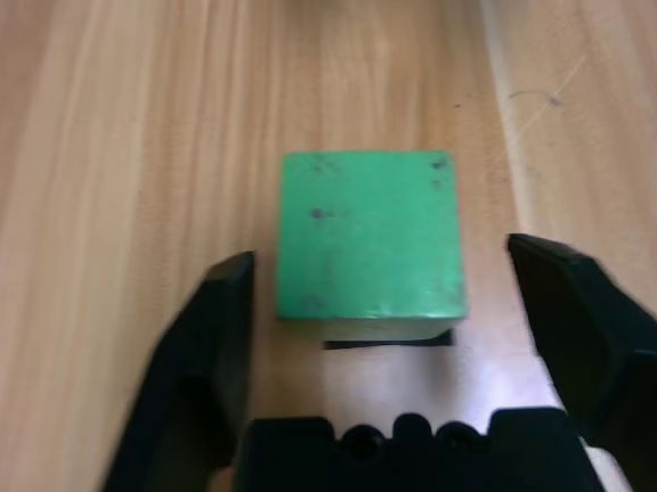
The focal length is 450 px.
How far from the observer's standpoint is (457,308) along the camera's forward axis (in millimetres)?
106

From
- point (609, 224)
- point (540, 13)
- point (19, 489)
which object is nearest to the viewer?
point (19, 489)

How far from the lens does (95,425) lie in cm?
16.5

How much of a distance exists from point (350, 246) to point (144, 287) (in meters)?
0.11

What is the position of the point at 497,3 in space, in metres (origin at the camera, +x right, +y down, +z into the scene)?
(0.085, -0.122, 0.225)

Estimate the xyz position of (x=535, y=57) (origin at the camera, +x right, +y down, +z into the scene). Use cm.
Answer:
(9.9, -9.0, 21.4)

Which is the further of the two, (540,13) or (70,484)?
(540,13)

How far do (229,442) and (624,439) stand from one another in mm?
71

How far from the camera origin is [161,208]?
0.19 m

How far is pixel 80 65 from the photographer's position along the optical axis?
215mm

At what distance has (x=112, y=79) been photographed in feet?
0.70

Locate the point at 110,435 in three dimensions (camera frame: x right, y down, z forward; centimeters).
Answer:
(-7.9, 6.9, 16.4)

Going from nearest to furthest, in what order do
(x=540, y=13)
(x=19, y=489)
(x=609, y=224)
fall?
(x=19, y=489)
(x=609, y=224)
(x=540, y=13)

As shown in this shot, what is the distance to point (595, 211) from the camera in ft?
0.62

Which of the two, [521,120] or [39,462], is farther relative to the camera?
[521,120]

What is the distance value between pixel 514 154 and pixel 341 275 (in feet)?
0.42

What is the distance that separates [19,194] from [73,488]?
0.12 m

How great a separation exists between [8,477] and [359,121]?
7.68 inches

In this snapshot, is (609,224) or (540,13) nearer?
(609,224)

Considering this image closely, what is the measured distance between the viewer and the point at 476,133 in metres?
0.20

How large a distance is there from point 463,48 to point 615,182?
3.66 inches

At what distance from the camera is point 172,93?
0.21 meters

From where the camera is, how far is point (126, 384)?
170 millimetres
